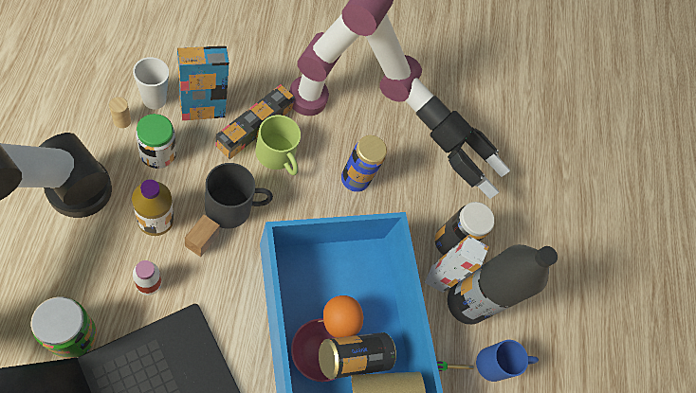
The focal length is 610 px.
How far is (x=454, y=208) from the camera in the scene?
1.29 meters

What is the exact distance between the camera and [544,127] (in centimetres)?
143.4

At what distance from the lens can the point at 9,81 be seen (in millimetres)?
1184

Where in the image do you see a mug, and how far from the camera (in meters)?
(279, 139), 1.261 meters

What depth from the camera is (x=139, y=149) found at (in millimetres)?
1130

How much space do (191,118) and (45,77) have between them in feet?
0.97

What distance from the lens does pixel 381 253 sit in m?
1.21

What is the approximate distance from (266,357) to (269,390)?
0.189ft

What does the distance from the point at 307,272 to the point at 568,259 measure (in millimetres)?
568

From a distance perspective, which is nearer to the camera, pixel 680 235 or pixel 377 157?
pixel 377 157

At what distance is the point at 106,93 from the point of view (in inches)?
48.02

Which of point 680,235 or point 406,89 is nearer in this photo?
point 406,89

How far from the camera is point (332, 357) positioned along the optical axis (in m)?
0.99

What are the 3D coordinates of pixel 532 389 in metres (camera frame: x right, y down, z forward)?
(0.356, 0.374, 1.173)

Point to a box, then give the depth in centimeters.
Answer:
[252,121], 121.1 centimeters

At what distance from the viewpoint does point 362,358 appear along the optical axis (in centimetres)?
100.9

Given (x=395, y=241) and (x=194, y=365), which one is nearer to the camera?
(x=194, y=365)

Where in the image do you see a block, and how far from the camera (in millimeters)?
(202, 236), 1093 millimeters

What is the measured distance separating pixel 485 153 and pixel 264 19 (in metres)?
0.58

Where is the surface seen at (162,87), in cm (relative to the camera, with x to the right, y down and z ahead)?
(-35.4, -20.8, 116.1)

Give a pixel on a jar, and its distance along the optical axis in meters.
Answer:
(64,327), 0.915 meters
